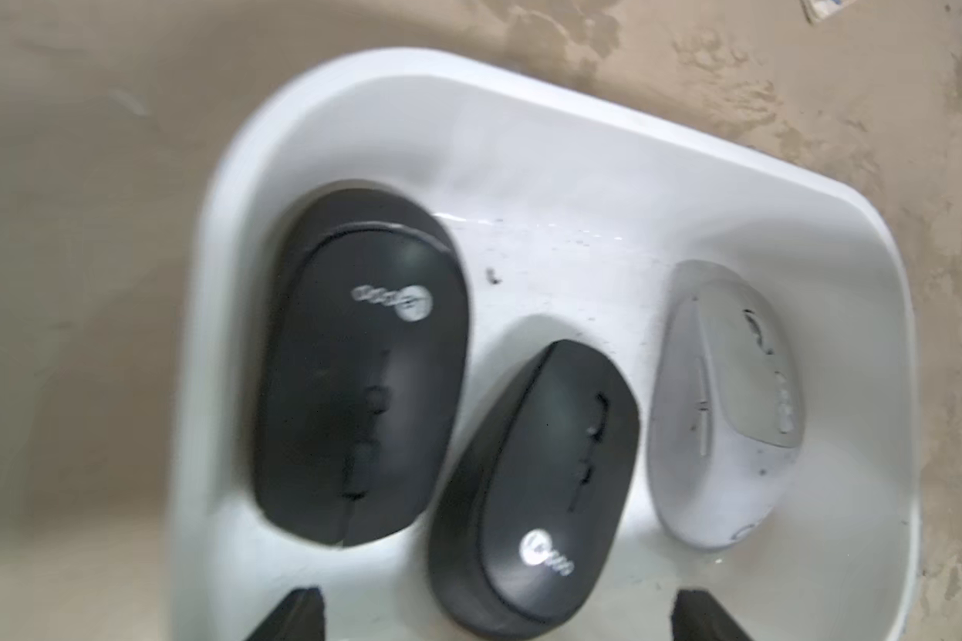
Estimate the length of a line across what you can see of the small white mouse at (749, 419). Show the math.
Real size ≈ 6.0 cm
Opposite edges: (652, 403), (803, 428)
Apparent size = sqrt((803 - 652)^2 + (428 - 403)^2) = 153 px
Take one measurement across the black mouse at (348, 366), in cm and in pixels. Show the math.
Real size ≈ 5.1 cm
Opposite edges: (264, 354), (461, 382)
Apparent size = sqrt((461 - 264)^2 + (382 - 354)^2) = 199 px
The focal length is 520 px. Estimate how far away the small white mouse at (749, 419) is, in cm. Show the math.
Depth = focal length * real size / apparent size = 520 * 6.0 / 153 = 20.4 cm
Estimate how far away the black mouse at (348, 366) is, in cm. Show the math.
Depth = focal length * real size / apparent size = 520 * 5.1 / 199 = 13.3 cm
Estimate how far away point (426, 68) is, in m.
0.113
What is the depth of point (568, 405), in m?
0.172
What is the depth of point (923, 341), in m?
0.328
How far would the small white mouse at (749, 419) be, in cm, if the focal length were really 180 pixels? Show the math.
Depth = focal length * real size / apparent size = 180 * 6.0 / 153 = 7.1 cm
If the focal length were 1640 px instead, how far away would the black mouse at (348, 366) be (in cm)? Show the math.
Depth = focal length * real size / apparent size = 1640 * 5.1 / 199 = 42.0 cm
